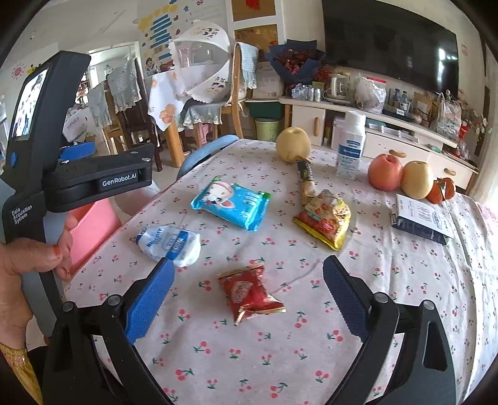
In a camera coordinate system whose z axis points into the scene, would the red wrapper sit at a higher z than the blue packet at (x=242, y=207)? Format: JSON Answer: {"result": "no"}
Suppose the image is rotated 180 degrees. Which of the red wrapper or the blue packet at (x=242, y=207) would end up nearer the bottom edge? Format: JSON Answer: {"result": "the blue packet"}
